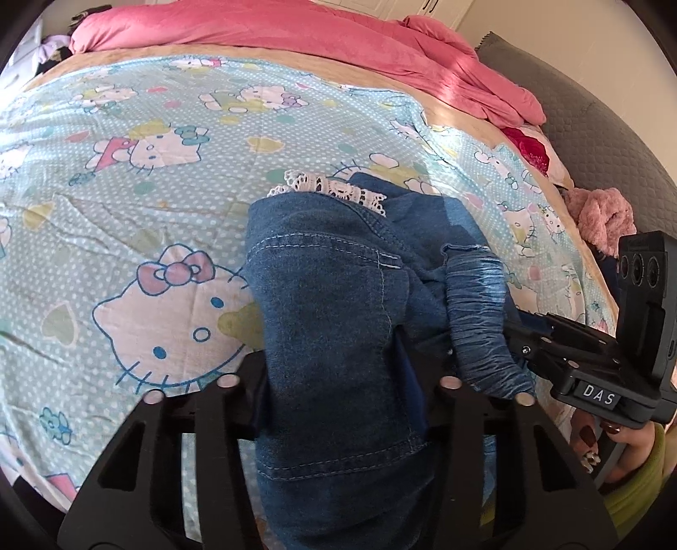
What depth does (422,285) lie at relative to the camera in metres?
0.127

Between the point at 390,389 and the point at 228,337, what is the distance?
0.255 ft

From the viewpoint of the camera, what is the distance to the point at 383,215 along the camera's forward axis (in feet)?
0.546

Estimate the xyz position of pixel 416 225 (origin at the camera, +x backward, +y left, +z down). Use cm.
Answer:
(-17.5, -5.5, -3.2)

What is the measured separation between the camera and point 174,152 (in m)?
0.170

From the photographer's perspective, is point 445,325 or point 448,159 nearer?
point 445,325

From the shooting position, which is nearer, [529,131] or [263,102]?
[263,102]

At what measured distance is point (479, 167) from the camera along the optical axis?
37.0cm

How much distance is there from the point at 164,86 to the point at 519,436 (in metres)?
0.434

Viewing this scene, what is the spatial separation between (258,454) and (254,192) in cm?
16.0

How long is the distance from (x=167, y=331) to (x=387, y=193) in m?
0.178

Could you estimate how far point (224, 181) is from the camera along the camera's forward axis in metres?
0.170

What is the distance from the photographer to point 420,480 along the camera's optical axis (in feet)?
0.269

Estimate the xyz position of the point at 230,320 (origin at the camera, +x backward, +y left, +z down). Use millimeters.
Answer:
(-120, 54, 25)

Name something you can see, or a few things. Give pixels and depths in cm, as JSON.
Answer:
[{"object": "folded blue denim pants", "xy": [334, 322], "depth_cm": 10.2}, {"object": "cartoon-printed light-blue bed sheet", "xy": [140, 178], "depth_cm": 14.5}]

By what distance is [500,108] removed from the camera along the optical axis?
767 millimetres

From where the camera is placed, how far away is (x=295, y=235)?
0.115m

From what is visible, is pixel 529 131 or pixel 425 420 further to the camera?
pixel 529 131
